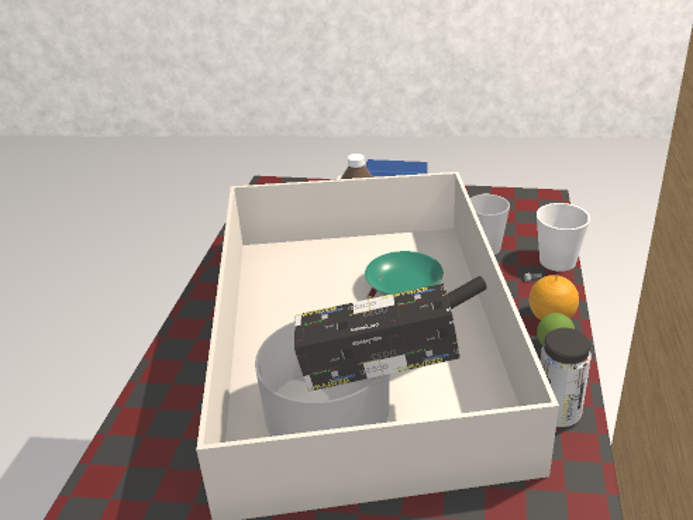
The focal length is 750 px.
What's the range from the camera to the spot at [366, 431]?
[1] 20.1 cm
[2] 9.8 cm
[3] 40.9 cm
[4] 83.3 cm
[4] 83.3 cm
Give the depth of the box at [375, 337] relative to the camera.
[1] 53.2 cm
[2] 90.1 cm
[2] 90.1 cm
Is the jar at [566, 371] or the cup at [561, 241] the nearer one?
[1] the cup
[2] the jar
[2] the jar
